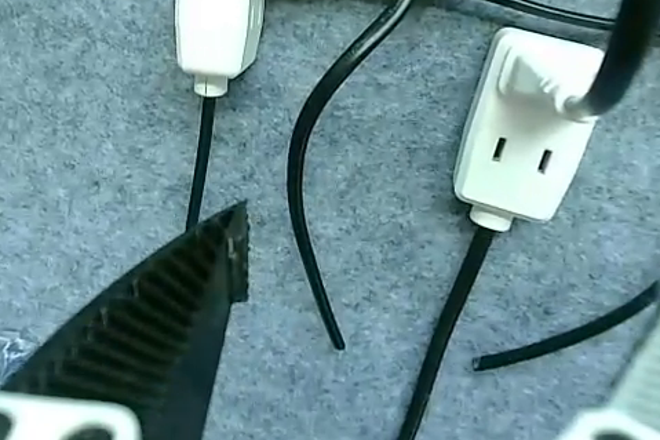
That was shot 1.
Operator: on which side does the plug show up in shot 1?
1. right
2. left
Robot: 1
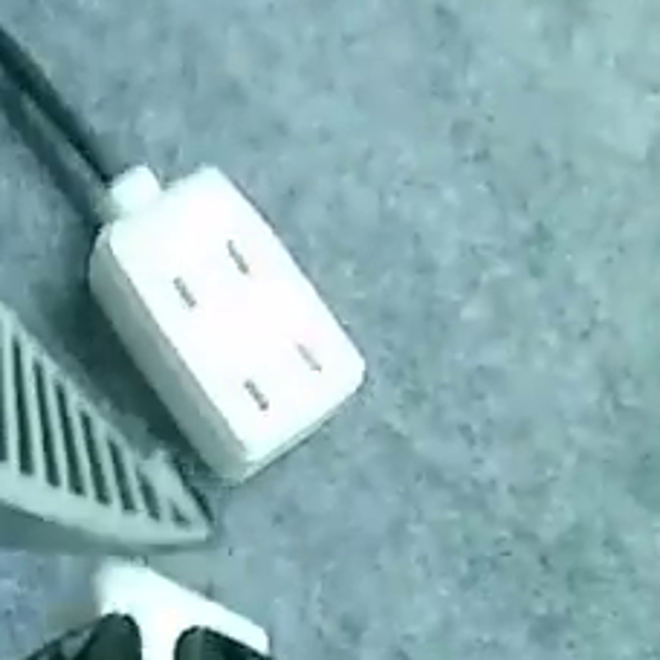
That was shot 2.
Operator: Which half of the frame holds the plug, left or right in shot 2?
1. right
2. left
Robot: 2
